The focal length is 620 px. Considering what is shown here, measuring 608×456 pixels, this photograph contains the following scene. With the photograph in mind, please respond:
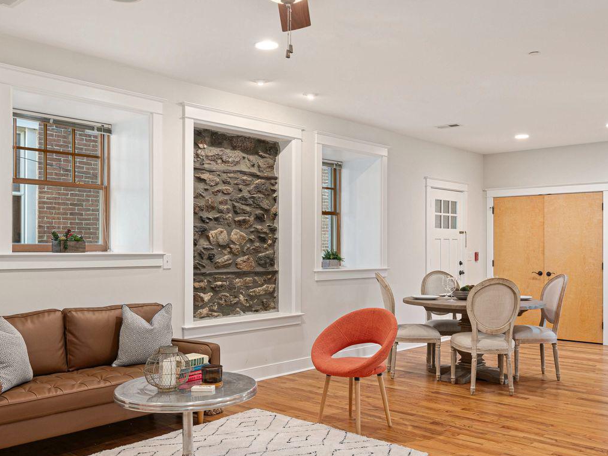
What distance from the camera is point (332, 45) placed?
4351 millimetres

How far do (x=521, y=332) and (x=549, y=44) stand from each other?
265 cm

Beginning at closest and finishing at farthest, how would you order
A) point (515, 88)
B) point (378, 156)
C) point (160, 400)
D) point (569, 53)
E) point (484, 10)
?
point (160, 400) → point (484, 10) → point (569, 53) → point (515, 88) → point (378, 156)

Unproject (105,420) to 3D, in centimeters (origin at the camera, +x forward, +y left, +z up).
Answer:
(370, 122, -118)

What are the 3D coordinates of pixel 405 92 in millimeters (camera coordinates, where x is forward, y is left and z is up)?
(5672, -908, 1214)

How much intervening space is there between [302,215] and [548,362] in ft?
10.5

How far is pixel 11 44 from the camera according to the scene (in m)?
4.15

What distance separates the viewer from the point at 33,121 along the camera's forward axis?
188 inches

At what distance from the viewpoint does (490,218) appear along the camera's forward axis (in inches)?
364

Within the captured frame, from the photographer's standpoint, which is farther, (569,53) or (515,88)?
(515,88)

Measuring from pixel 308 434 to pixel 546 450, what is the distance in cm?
149

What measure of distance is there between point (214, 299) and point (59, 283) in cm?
174

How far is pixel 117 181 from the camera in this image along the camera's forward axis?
203 inches

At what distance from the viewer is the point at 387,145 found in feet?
24.3

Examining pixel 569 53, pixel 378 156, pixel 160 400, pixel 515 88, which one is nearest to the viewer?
pixel 160 400

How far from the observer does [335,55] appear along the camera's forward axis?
15.0 ft

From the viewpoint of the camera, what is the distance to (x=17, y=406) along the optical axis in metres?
3.28

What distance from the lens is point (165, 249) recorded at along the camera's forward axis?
16.5 ft

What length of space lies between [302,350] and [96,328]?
2.57m

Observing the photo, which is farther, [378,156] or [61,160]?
[378,156]

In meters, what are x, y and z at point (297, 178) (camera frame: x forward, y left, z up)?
(6.22, 0.07, 0.48)

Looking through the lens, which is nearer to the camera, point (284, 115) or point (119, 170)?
point (119, 170)

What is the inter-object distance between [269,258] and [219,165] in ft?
3.60
